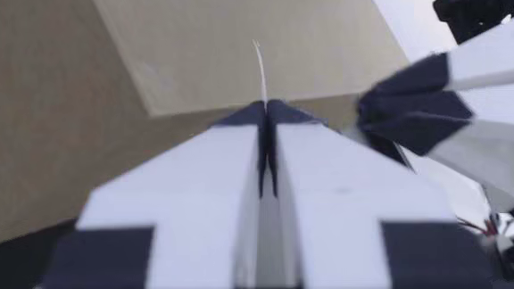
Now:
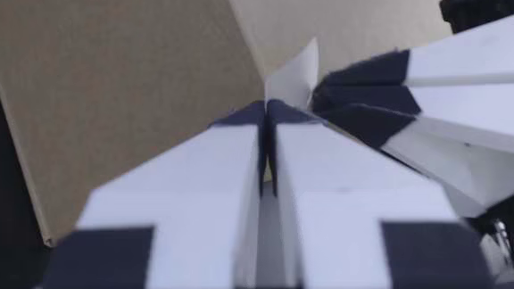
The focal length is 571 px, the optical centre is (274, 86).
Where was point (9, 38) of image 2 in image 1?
out of view
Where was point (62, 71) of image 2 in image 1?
out of view
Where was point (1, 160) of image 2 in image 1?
out of view
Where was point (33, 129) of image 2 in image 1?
out of view
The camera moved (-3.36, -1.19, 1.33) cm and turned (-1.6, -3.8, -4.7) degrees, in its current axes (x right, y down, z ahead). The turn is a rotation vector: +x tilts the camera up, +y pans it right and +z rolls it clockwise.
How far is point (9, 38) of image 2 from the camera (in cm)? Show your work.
In image 1: out of view, so can't triangulate
Estimated depth: about 23.4 cm
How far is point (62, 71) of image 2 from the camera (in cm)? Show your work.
In image 1: out of view, so can't triangulate
Estimated depth: about 22.1 cm
